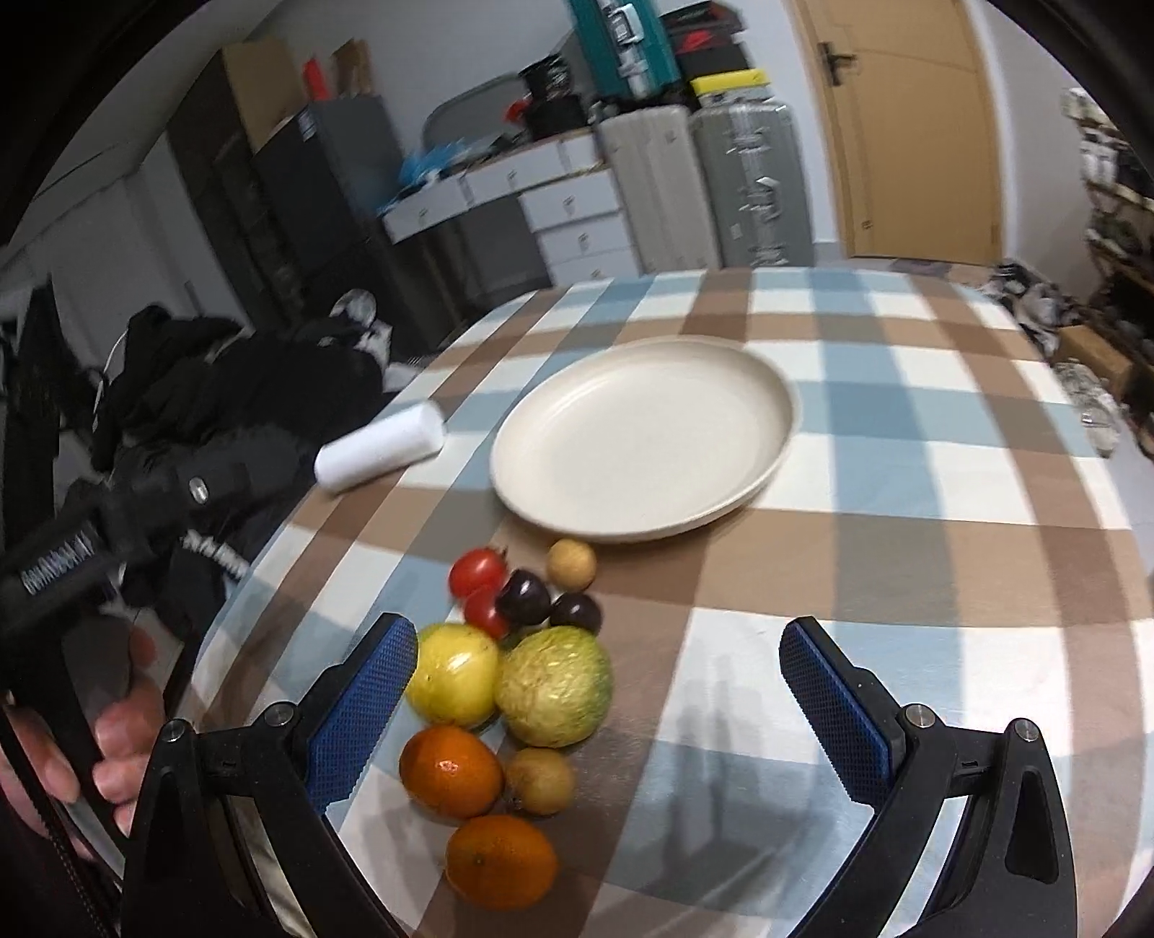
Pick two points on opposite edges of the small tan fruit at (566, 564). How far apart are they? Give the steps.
Physical size ≈ 2.5 cm
Edges: (546, 562), (596, 568)
Size in pixels = √((596 − 546)² + (568 − 562)²) = 50 px
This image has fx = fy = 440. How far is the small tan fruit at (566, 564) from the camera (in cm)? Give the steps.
Depth = focal length × physical size / size in pixels = 440 × 2.5 / 50 = 22.0 cm
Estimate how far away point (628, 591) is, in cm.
21.8
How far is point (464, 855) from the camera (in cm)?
11.3
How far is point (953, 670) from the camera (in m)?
0.134
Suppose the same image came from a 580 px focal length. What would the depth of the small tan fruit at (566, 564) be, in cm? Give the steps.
Depth = focal length × physical size / size in pixels = 580 × 2.5 / 50 = 29.0 cm
